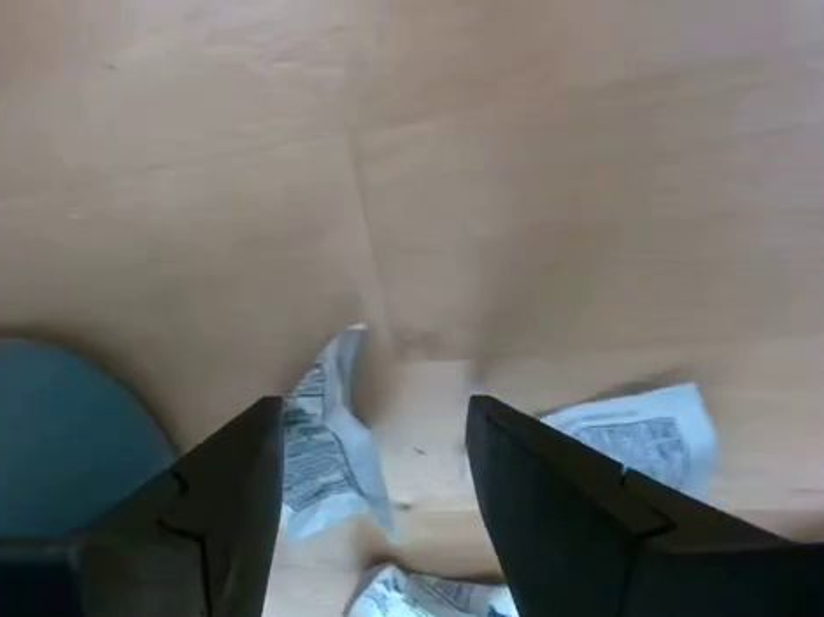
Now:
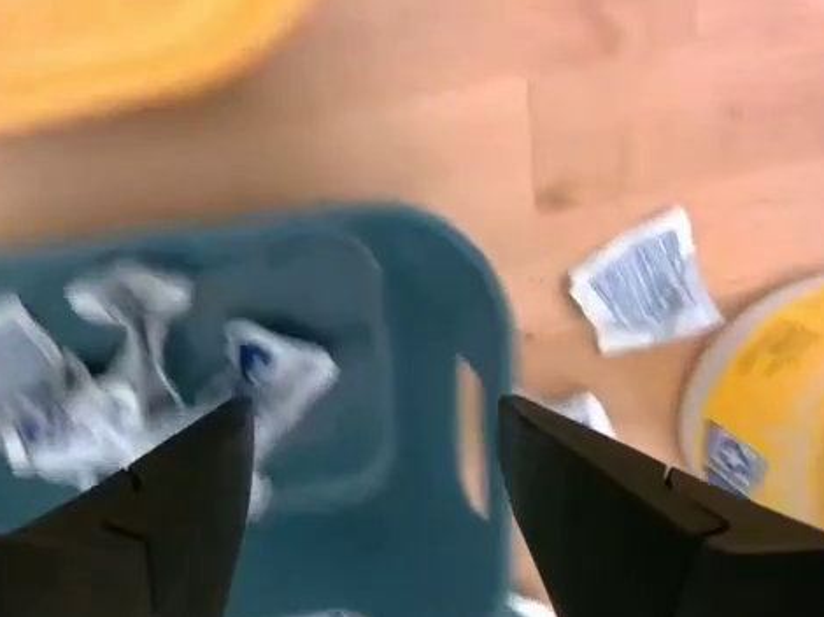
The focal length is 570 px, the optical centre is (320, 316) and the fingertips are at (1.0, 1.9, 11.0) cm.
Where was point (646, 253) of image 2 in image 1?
[614, 439]
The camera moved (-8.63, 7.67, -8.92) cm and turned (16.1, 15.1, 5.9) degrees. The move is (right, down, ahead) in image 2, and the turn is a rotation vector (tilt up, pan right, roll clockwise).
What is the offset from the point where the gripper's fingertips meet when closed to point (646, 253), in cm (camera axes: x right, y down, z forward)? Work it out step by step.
Same point in image 1: (614, 439)
Lens distortion: small
Corrected for the turn = (614, 439) rotated by (-16.1, -15.1, -5.9) degrees = (479, 576)
Disparity in y = 576 - 253 = 323 px
Pixels from centre = 576 - 316 = 260 px
Depth = (focal length * move down - pixels from centre * move ahead) / disparity = (570 * 7.67 - 260 * (-8.92)) / 323 = (4371.9 - (-2319.2)) / 323 = 6691.1 / 323 = 20.7 cm
Right of the camera ≈ 12.0 cm
Down from the camera ≈ -2.3 cm
Offset = (right, down, depth) - fingertips = (12.0, -2.3, 20.7) - (1.0, 1.9, 11.0) = (11.0, -4.2, 9.7) cm
Between the fingers? no
